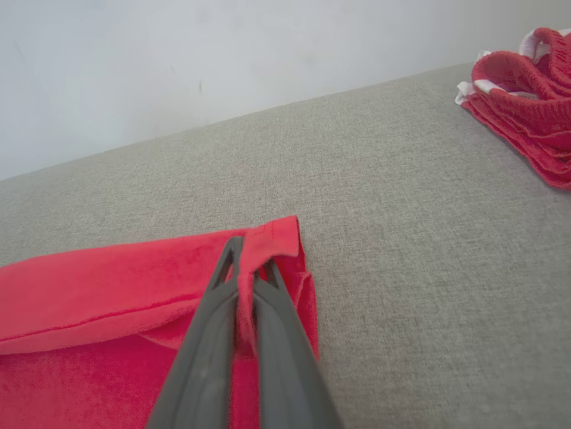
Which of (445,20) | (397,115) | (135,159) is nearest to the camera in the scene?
(397,115)

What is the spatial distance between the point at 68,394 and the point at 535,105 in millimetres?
301

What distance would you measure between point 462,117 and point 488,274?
0.477 feet

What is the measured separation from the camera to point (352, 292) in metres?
0.144

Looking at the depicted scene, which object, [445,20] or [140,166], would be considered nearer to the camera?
[140,166]

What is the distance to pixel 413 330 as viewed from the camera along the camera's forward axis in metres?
0.127

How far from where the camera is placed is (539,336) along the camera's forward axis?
11.8cm

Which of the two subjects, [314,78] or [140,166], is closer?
[140,166]

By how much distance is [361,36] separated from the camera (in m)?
0.439

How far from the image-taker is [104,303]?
0.470 ft

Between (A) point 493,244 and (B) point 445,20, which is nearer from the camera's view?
(A) point 493,244

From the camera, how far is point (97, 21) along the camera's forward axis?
417 mm

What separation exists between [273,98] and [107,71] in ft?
0.897

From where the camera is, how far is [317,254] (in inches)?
6.45

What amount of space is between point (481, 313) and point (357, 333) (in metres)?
0.053

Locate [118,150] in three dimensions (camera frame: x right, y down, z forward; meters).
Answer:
(-0.214, -0.083, 0.360)

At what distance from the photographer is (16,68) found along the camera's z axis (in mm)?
452

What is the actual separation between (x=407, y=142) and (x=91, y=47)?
49.0cm

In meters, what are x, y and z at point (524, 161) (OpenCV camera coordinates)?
(0.145, -0.032, 0.189)

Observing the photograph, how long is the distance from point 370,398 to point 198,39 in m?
0.492

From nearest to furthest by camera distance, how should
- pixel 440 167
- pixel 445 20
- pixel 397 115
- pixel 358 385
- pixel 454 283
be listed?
pixel 358 385 < pixel 454 283 < pixel 440 167 < pixel 397 115 < pixel 445 20

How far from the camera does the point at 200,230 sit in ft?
0.643

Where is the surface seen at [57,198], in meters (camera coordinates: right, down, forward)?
(-0.239, -0.018, 0.283)
